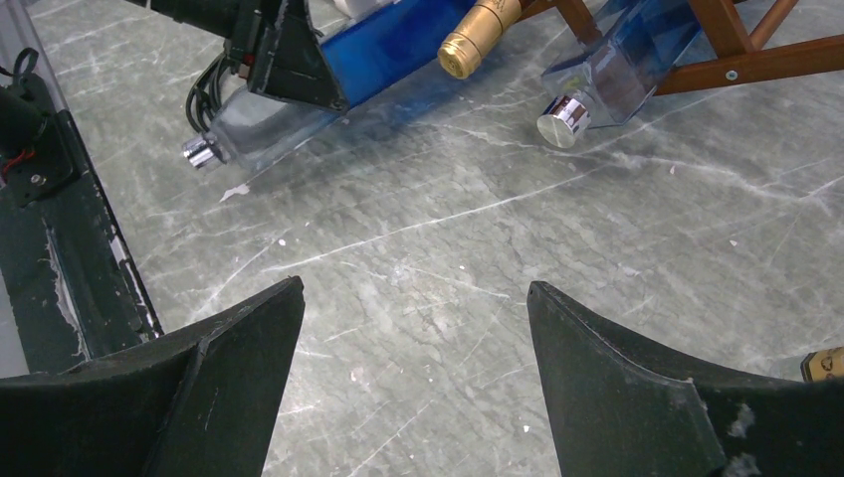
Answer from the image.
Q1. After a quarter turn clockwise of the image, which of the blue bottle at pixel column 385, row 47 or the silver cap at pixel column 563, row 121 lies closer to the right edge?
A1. The blue bottle

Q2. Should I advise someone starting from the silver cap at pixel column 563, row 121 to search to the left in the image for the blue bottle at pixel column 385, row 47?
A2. Yes

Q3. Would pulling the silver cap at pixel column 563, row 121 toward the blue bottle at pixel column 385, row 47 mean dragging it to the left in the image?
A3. Yes

